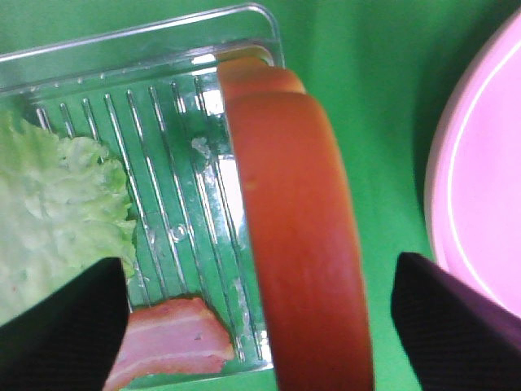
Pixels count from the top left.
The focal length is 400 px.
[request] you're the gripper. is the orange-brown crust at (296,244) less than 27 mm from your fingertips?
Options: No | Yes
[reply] No
